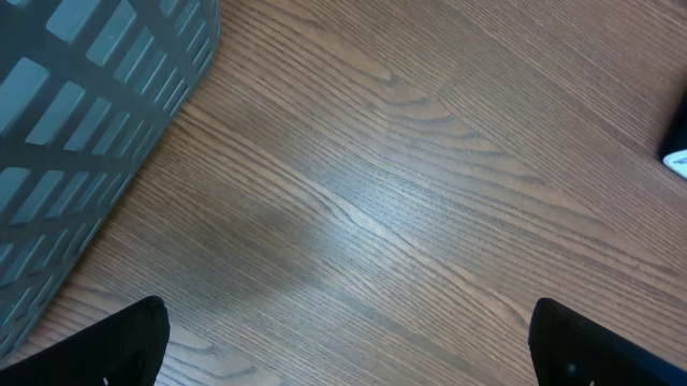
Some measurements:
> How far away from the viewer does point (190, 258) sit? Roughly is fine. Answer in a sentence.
From the viewpoint of this photo, point (190, 258) is 29 centimeters away.
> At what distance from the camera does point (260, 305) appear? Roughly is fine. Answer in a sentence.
Relative to the camera, point (260, 305) sits at a depth of 30 centimeters.
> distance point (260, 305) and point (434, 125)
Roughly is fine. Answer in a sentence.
The actual distance between point (260, 305) and point (434, 125) is close to 22 centimeters.
